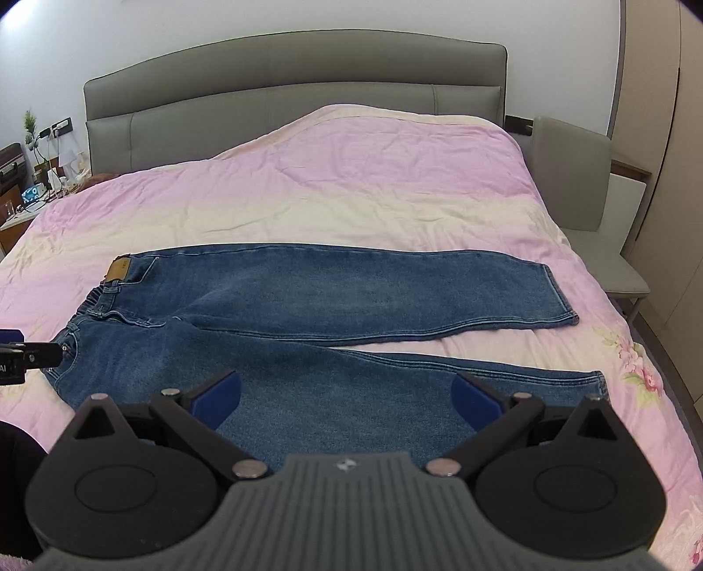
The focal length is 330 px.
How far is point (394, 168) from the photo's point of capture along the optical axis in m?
0.864

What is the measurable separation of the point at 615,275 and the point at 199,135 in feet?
5.461

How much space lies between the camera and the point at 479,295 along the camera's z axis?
52.5 centimetres

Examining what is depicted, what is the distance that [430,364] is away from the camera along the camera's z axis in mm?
424

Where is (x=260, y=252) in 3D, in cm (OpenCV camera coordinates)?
(-17.6, -8.4, 61.3)

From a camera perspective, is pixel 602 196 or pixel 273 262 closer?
pixel 273 262

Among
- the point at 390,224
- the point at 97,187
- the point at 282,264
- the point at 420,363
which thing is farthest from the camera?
the point at 97,187

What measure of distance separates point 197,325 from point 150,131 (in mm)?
1150

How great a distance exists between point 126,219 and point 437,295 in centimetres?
83.5

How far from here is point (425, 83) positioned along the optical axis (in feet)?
3.573

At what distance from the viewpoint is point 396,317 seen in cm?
49.7

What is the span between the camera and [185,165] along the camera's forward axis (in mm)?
961

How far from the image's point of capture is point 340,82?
3.533ft

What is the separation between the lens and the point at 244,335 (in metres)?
0.460

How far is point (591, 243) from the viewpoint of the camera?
3.385 feet

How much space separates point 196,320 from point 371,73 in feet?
3.724

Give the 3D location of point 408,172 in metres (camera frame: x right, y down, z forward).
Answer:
(0.160, -0.345, 0.855)

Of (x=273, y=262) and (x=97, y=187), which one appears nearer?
(x=273, y=262)

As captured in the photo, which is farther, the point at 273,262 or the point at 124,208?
the point at 124,208

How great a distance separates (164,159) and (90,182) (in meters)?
0.426

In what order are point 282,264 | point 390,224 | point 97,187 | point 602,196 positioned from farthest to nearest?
point 602,196 → point 97,187 → point 390,224 → point 282,264

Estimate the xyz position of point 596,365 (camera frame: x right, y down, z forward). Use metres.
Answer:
(0.394, 0.111, 0.405)

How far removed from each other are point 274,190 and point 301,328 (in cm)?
48.9
